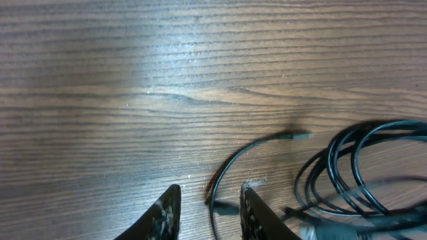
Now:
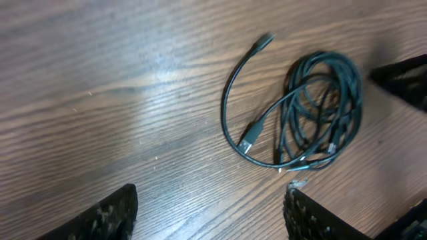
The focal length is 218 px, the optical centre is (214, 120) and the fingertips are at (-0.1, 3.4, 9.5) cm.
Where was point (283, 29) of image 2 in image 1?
[346, 81]
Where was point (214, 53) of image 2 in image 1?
[279, 85]
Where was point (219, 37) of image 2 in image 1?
[289, 72]
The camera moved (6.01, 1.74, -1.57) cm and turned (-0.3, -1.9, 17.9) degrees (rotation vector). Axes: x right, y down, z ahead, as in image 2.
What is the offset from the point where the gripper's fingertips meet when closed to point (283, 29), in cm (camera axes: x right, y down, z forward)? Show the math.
In image 1: (346, 81)
Lens distortion: small
With the camera's turn undone = (346, 81) rotated by (0.3, 1.9, -17.9) degrees = (337, 38)
Shift in x = 337 - 283 = 54 px
Pixels from centre = 337 - 214 = 123 px
Depth = (focal length · move right - pixels from centre · move ahead) / shift = (218 · 6.01 - 123 · (-1.57)) / 54 = (1310.18 - (-193.11)) / 54 = 1503.29 / 54 = 27.8 cm
Right of the camera = (x - centre x) · depth / focal length = (283 - 214) · 27.8 / 218 = 8.8 cm
Down from the camera = (y - centre y) · depth / focal length = (29 - 120) · 27.8 / 218 = -11.6 cm
Offset = (right, down, depth) - fingertips = (8.8, -11.6, 27.8) - (-0.1, 3.4, 9.5) = (8.9, -15.0, 18.3) cm
Is that point where the fingertips would close? no
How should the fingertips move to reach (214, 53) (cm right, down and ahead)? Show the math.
In image 1: (279, 85)
Lens distortion: small
With the camera's turn undone = (279, 85) rotated by (0.3, 1.9, -17.9) degrees = (273, 64)
Shift in x = 273 - 214 = 59 px
Pixels from centre = 273 - 214 = 59 px
Depth = (focal length · move right - pixels from centre · move ahead) / shift = (218 · 6.01 - 59 · (-1.57)) / 59 = (1310.18 - (-92.63)) / 59 = 1402.81 / 59 = 23.8 cm
Right of the camera = (x - centre x) · depth / focal length = (214 - 214) · 23.8 / 218 = 0.0 cm
Down from the camera = (y - centre y) · depth / focal length = (53 - 120) · 23.8 / 218 = -7.3 cm
Offset = (right, down, depth) - fingertips = (0.0, -7.3, 23.8) - (-0.1, 3.4, 9.5) = (0.1, -10.7, 14.3) cm
Is that point where the fingertips would close? no
